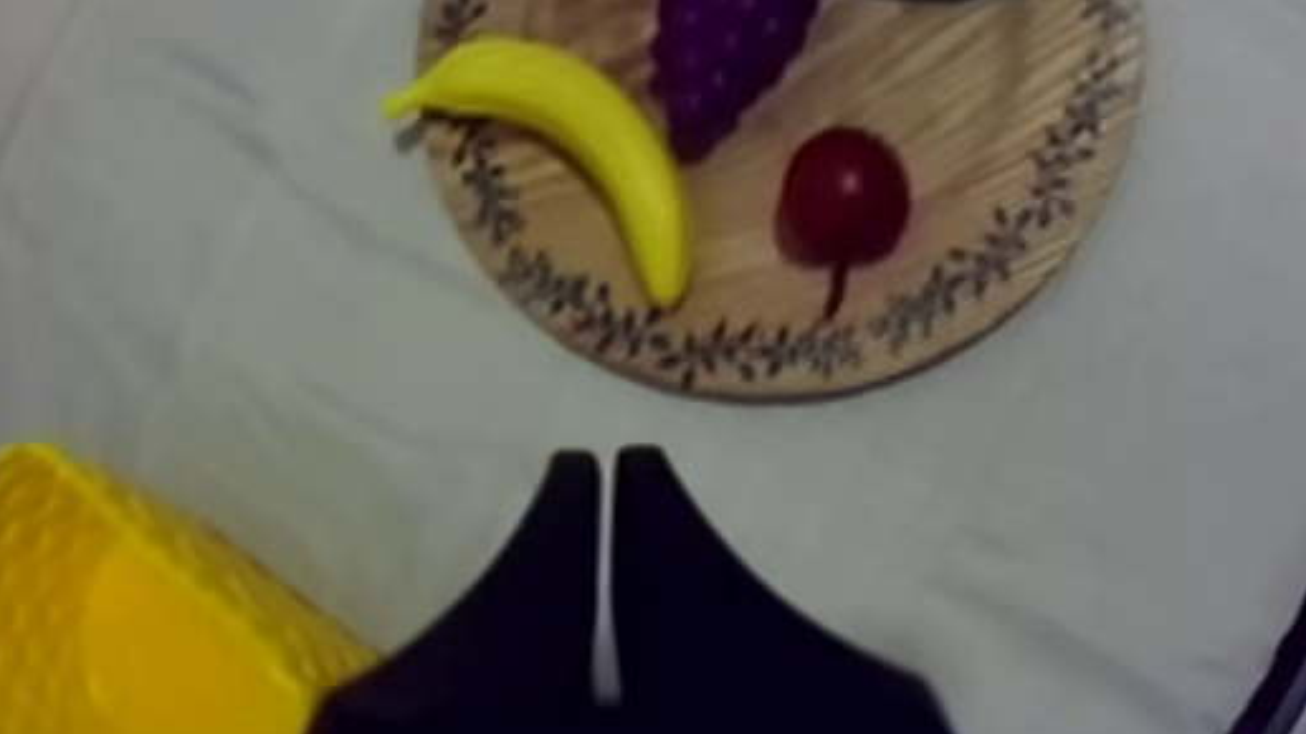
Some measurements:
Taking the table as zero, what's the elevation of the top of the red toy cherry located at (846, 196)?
4.5 cm.
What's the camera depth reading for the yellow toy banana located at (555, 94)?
39.6 cm.
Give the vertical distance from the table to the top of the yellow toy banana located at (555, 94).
4.0 cm.
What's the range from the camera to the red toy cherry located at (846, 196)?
35.2 cm.
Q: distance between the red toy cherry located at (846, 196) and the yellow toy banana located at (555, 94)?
12.5 cm.
